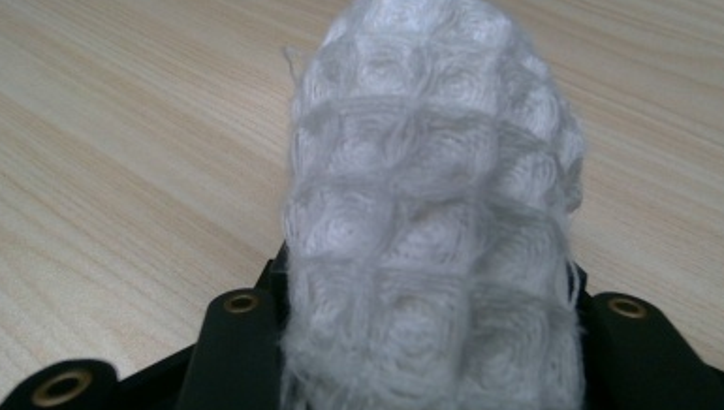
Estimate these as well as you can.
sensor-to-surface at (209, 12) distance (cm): 17
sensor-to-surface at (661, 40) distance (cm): 17
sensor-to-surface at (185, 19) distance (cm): 17
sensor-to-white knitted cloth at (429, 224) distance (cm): 6
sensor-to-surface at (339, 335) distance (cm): 6
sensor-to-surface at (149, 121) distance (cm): 15
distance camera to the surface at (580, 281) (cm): 8
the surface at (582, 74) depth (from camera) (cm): 16
